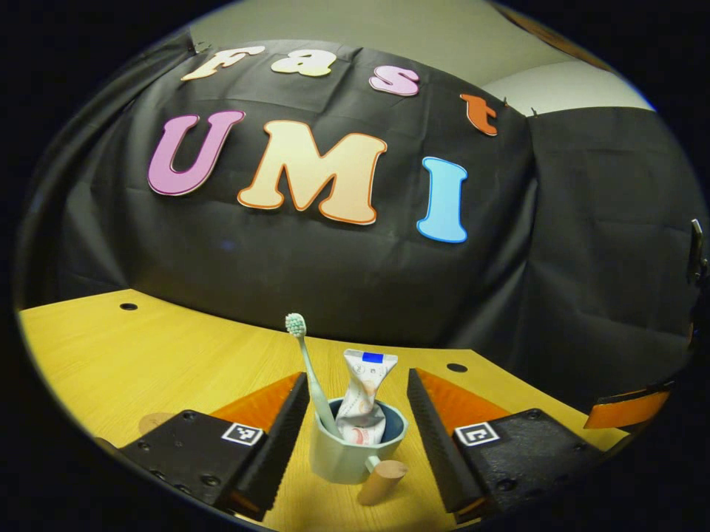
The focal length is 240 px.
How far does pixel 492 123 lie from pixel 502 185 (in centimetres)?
33.7

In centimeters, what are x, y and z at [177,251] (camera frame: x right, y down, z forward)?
(-47.6, -4.7, 50.6)

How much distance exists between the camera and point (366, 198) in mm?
596

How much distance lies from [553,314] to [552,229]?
0.348m

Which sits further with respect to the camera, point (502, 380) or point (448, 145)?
point (448, 145)

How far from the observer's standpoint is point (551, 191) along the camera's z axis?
630 millimetres

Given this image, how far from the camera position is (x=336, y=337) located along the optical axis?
23.94 inches

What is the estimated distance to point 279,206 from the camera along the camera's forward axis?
0.554 meters

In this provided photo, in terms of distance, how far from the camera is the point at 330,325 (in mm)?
602

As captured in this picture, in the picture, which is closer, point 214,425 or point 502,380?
point 214,425

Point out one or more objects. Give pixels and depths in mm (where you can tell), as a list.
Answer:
- pale green cup (349, 456)
- wooden handle (381, 480)
- round cork coaster (151, 423)
- crumpled toothpaste tube (362, 396): 147 mm
- toothbrush (318, 397): 138 mm

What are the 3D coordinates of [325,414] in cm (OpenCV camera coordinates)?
(-2.2, 11.6, 13.2)

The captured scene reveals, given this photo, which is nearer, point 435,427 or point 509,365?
point 435,427

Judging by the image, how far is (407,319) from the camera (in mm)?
639

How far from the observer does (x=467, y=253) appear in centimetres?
65.6

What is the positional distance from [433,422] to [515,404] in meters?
0.365

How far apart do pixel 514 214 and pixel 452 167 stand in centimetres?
31.5

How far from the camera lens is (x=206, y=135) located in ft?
1.557
